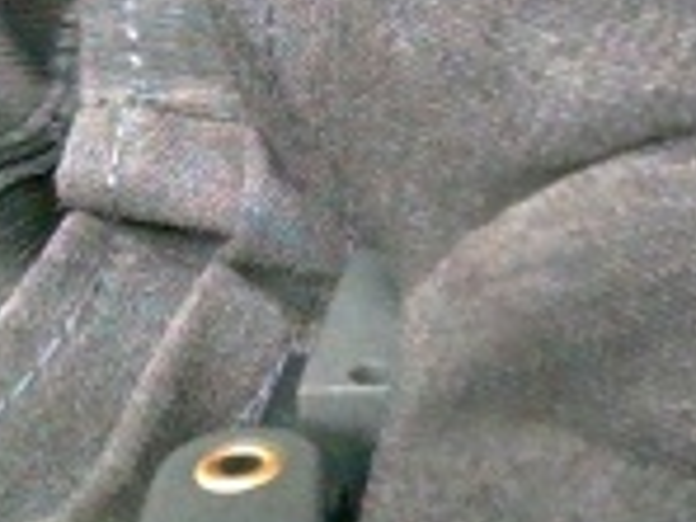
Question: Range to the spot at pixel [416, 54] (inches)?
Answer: 3.2in

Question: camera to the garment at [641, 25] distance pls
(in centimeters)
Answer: 6.9cm

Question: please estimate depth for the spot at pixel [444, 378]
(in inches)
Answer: 2.9in

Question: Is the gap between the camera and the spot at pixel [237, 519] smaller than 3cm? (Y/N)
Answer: N

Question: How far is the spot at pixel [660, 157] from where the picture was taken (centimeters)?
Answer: 6.9cm

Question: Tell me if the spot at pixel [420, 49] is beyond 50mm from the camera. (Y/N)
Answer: Y

